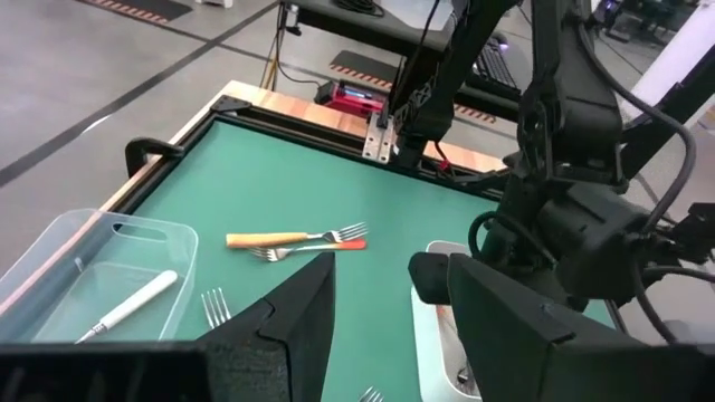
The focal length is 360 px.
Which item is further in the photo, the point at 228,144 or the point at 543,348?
the point at 228,144

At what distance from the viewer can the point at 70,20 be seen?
247.9 cm

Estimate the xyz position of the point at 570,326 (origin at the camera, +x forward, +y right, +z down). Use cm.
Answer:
(6.2, 3.6, 2.1)

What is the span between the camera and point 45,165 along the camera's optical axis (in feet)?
5.10

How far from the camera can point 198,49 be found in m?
2.65

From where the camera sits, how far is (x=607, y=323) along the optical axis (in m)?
0.54

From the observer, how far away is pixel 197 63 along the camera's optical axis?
2.50m

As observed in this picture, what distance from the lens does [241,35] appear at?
300.3 cm

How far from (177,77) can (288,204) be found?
7.240 ft

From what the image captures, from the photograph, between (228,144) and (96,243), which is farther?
(228,144)

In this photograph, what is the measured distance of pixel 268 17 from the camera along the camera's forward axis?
3402 millimetres

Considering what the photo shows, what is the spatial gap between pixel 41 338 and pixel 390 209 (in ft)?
1.52

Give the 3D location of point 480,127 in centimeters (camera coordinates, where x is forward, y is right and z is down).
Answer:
(288.3, 95.9, -61.0)

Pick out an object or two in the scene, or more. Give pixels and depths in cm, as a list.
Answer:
- white-handled fork (129,304): 38.3 cm

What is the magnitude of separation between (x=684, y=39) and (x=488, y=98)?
3.50m

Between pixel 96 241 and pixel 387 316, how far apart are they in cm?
35.1

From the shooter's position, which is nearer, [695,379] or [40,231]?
[695,379]

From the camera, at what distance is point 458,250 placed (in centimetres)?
49.4
